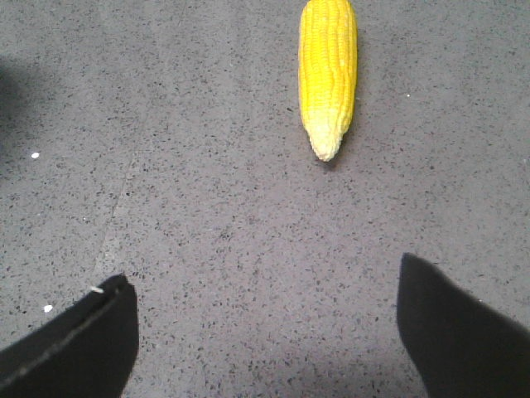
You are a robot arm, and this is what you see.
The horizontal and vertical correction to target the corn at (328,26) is five centimetres right and eight centimetres up.
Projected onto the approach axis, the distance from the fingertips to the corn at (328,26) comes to twenty-eight centimetres.
